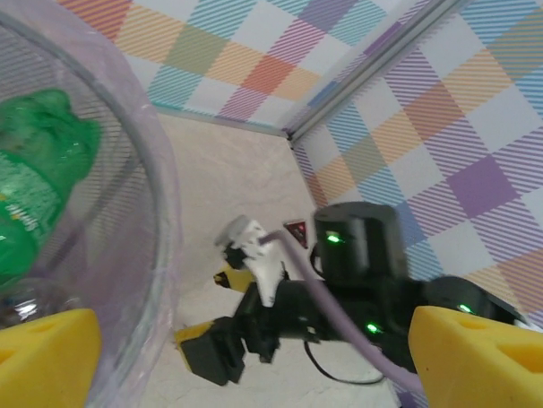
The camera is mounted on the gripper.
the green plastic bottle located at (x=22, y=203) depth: 16.0 cm
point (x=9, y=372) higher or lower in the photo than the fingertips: lower
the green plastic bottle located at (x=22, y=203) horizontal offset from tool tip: left 10.6 cm
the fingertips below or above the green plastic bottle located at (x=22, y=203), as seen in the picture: below
